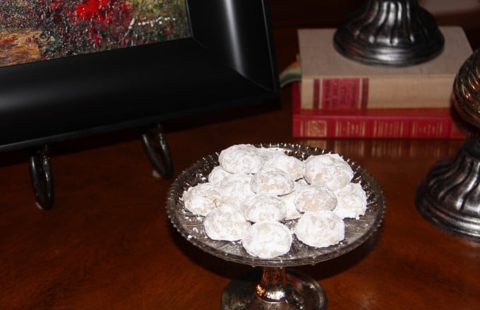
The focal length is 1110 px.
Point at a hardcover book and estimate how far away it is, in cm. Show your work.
Location: (376, 122)
Opposite edges: (293, 118), (468, 126)
Span in the image = √((468 − 293)² + (126 − 118)²) = 175 px
Physical span ≈ 21.4 cm
Distance = focal length × physical span ÷ span in the image = 1110 × 21.4 ÷ 175 = 135.7 cm
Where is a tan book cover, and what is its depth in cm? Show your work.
Location: (377, 80)
Opposite edges: (302, 75), (456, 73)
Span in the image = √((456 − 302)² + (75 − 73)²) = 154 px
Physical span ≈ 18.8 cm
Distance = focal length × physical span ÷ span in the image = 1110 × 18.8 ÷ 154 = 135.5 cm
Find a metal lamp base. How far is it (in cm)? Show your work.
Location: (454, 193)
Opposite edges: (447, 231), (468, 140)
Span in the image = √((468 − 447)² + (231 − 140)²) = 93 px
Physical span ≈ 10.3 cm
Distance = focal length × physical span ÷ span in the image = 1110 × 10.3 ÷ 93 = 122.9 cm
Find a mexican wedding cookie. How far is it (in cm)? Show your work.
Location: (267, 239)
Opposite edges: (241, 241), (291, 238)
Span in the image = √((291 − 241)² + (241 − 238)²) = 50 px
Physical span ≈ 4.4 cm
Distance = focal length × physical span ÷ span in the image = 1110 × 4.4 ÷ 50 = 97.7 cm
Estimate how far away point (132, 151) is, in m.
1.349
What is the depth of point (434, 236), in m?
1.189
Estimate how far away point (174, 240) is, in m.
1.191
